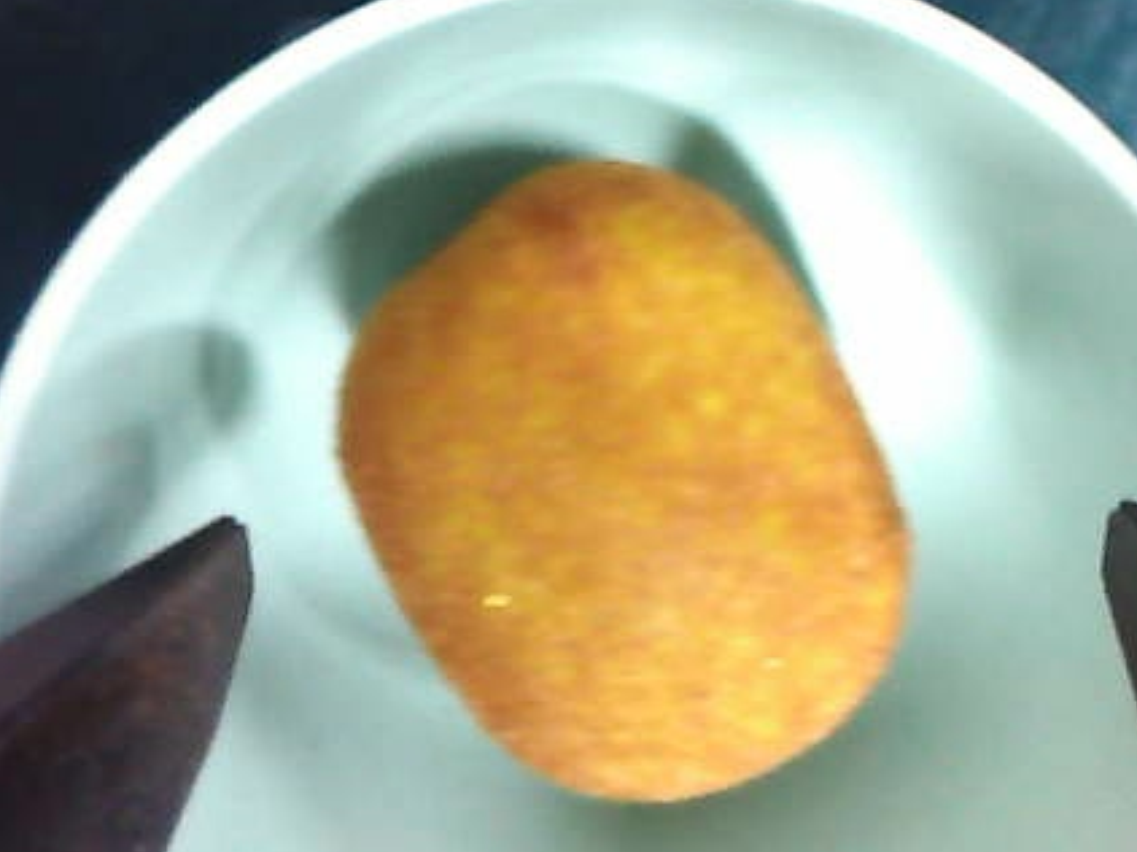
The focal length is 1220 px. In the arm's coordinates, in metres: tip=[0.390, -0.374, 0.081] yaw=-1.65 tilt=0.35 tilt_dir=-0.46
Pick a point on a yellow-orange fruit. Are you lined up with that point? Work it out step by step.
Yellow-orange fruit: pixel (623, 475)
Where the gripper would land: (691, 540)
Gap right in the picture ≈ -0.007 m
Gap up in the picture ≈ 0.008 m
Picture right, in the arm's axes = (cos(yaw), sin(yaw)) = (cos(-1.65), sin(-1.65)) = (-0.079, -0.997)
Picture up, in the arm's axes = (-sin(yaw), cos(yaw)) = (0.997, -0.079)
Move = gap right * picture right + gap up * picture up = -0.007 * (-0.079, -0.997) + 0.008 * (0.997, -0.079) = (0.009, 0.006) m
Goal = tip + move = (0.390, -0.374) + (0.009, 0.006) = (0.399, -0.368) m
Length of the move = sqrt(0.009^2 + 0.006^2) = 0.011 m
Lined up (within 0.02 m)? 0.011 < 0.02, so yes
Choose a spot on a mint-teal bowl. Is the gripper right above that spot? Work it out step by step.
Mint-teal bowl: pixel (1068, 279)
Where the gripper would land: (691, 540)
Gap right in the picture ≈ 0.043 m
Gap up in the picture ≈ 0.026 m
Picture right, in the arm's axes = (cos(yaw), sin(yaw)) = (cos(-1.65), sin(-1.65)) = (-0.079, -0.997)
Picture up, in the arm's axes = (-sin(yaw), cos(yaw)) = (0.997, -0.079)
Move = gap right * picture right + gap up * picture up = 0.043 * (-0.079, -0.997) + 0.026 * (0.997, -0.079) = (0.023, -0.045) m
Goal = tip + move = (0.390, -0.374) + (0.023, -0.045) = (0.413, -0.419) m
Length of the move = sqrt(0.023^2 + (-0.045)^2) = 0.051 m
Lined up (within 0.02 m)? 0.051 >= 0.02, so no
